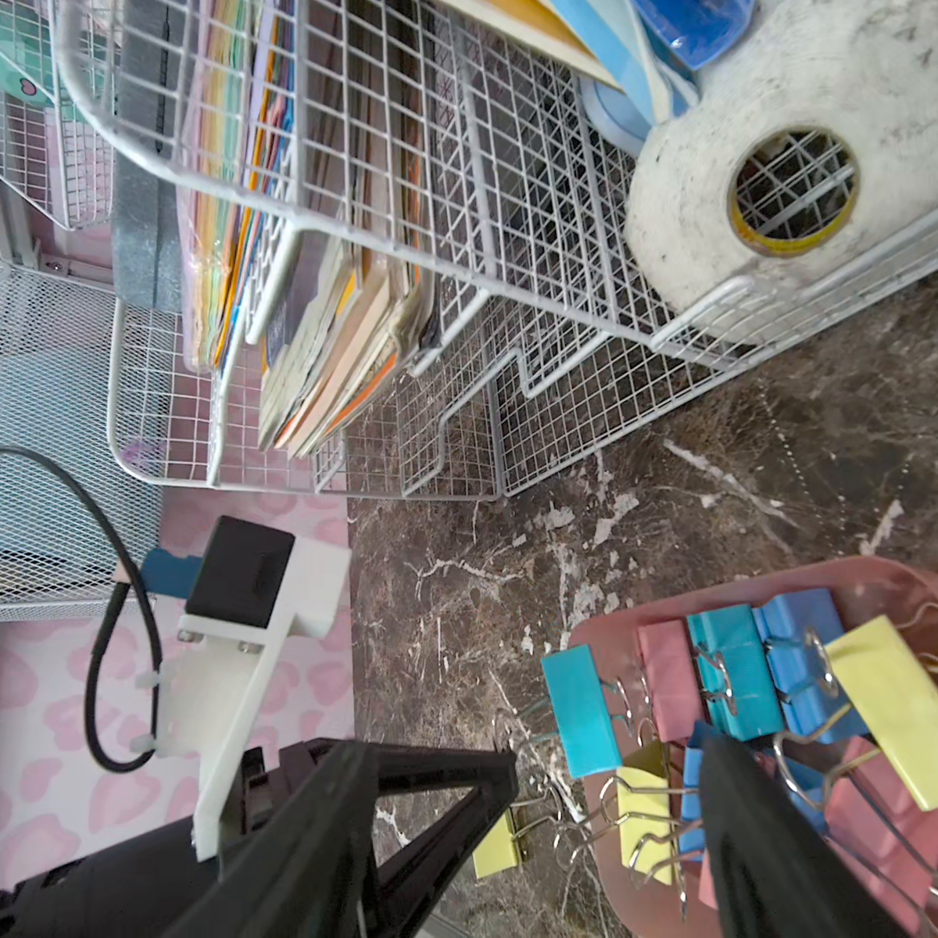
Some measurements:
If an object sitting exactly at the photo's centre swapped places with the yellow clip near (923, 737), which way would that object move, left or right?
a: right
b: left
=> a
If the yellow clip near (923, 737)'s image x-coordinate (increasing rightward) were mistakenly reported using the binder clip near (731, 653)'s, would the value be too large or too small?
a: too large
b: too small
=> b
Is it true that the yellow clip near (923, 737) is closer to the camera than the pink clip near (663, 639)?
a: no
b: yes
=> b
